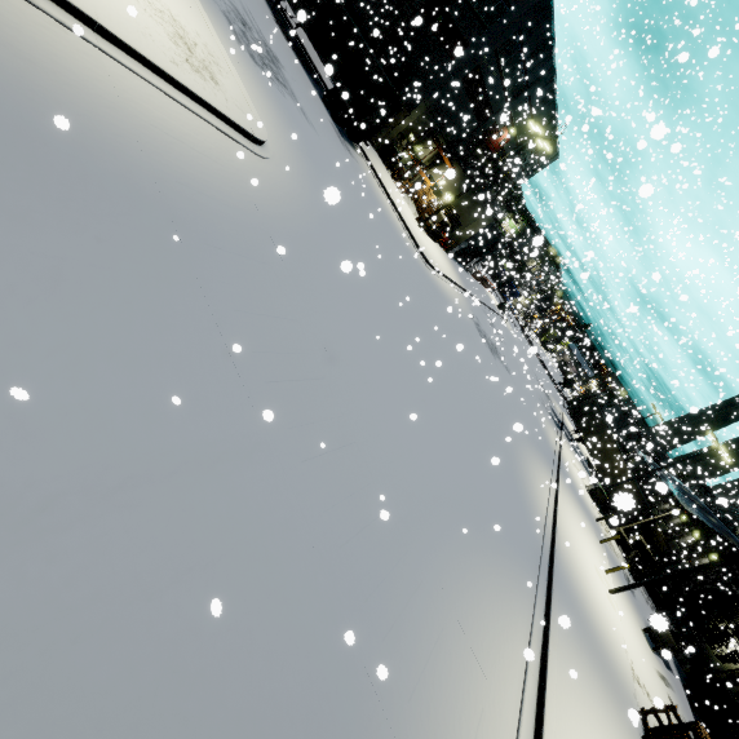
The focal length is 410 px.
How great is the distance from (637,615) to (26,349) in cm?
3137

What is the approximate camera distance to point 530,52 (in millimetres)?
31763

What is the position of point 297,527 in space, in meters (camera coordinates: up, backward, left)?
(-2.17, -5.68, 0.99)

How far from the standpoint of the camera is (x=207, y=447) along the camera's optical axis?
510 cm

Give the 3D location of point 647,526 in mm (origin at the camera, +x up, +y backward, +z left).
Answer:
(-15073, -40275, -26770)

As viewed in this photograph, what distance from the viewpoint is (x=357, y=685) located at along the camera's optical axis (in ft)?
17.0

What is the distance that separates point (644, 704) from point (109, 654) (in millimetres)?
20071

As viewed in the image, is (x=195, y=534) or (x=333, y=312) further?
(x=333, y=312)

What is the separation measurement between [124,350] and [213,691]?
3645 mm

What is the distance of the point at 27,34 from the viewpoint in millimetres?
6225

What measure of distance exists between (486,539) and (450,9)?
36.3 meters

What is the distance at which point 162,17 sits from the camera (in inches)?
406

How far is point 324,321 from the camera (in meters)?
9.82

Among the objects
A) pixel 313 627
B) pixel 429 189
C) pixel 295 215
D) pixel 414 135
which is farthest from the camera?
pixel 429 189

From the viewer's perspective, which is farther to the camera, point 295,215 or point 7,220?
point 295,215

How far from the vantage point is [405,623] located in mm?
6576

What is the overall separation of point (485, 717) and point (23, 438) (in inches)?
318

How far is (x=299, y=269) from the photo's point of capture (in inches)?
398

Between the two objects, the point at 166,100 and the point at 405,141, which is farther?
the point at 405,141

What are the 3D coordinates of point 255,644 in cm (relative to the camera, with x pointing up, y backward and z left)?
(-288, -433, 120)

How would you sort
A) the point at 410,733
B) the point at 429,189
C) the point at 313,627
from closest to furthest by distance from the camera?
1. the point at 313,627
2. the point at 410,733
3. the point at 429,189

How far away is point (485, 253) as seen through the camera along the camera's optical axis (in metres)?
44.2

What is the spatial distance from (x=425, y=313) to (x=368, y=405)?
10.8 m
